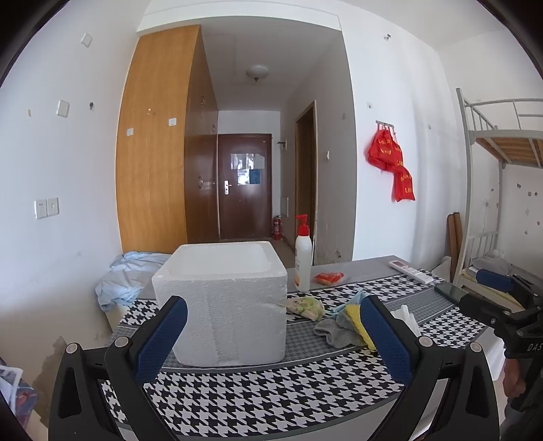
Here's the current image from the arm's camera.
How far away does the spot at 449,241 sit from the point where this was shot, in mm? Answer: 1780 mm
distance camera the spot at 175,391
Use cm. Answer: 21.7 cm
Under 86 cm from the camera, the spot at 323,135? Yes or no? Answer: No
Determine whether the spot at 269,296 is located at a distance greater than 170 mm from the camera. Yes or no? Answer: Yes
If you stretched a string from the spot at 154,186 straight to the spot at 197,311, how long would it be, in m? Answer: 1.380 m
